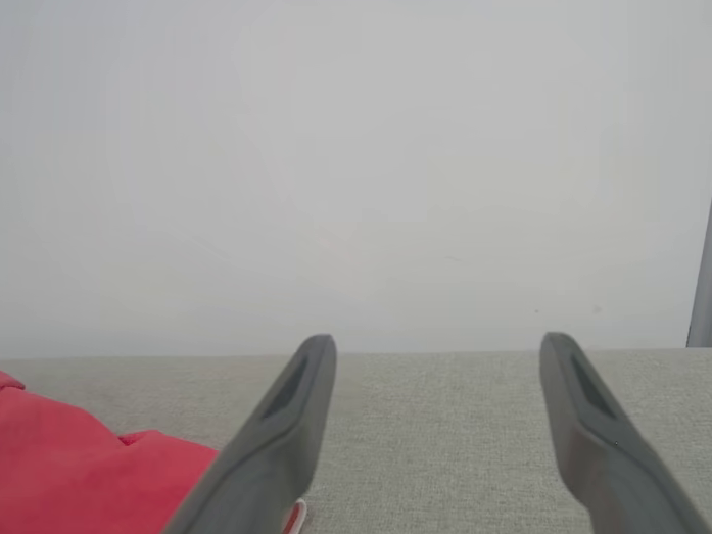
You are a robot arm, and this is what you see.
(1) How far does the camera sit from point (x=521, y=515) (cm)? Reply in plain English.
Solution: Seen from the camera, point (x=521, y=515) lies at a depth of 24.0 centimetres.
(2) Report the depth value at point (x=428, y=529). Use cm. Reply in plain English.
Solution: Point (x=428, y=529) is at a depth of 24.4 centimetres.
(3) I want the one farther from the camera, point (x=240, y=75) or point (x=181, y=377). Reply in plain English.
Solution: Of the two, point (x=240, y=75) and point (x=181, y=377), the farther is point (x=240, y=75).
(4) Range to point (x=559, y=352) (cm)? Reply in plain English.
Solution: The distance between the camera and point (x=559, y=352) comes out to 9.2 centimetres.
